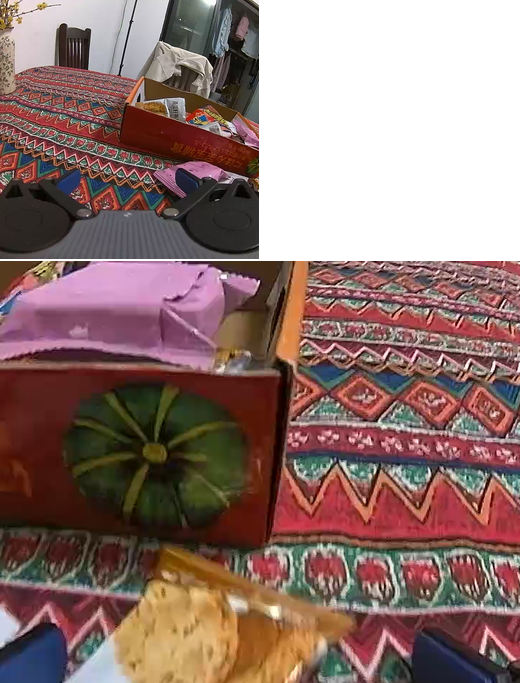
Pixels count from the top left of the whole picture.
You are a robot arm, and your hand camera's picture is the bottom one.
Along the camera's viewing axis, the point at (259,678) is 0.131 m out.
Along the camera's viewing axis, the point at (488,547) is 0.189 m out.
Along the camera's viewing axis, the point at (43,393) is 0.148 m out.
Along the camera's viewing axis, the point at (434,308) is 0.390 m out.
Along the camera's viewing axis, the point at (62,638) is 0.125 m out.
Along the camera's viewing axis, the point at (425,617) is 0.163 m out.
